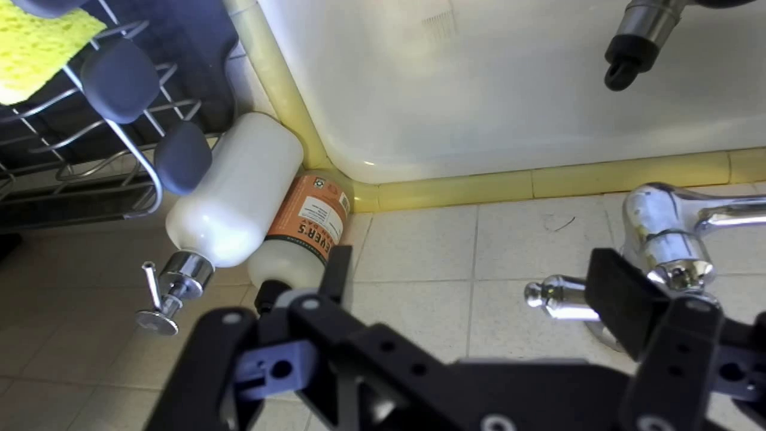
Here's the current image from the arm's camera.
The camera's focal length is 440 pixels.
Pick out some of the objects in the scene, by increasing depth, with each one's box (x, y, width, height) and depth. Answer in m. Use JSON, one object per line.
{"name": "yellow sponge", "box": [0, 0, 106, 105], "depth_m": 0.217}
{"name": "chrome faucet", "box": [524, 183, 242, 167], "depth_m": 0.222}
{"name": "white soap dispenser", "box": [136, 113, 167, 222], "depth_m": 0.325}
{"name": "orange label soap bottle", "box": [248, 171, 104, 142], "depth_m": 0.382}
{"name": "metal dish rack", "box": [0, 0, 202, 233], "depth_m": 0.383}

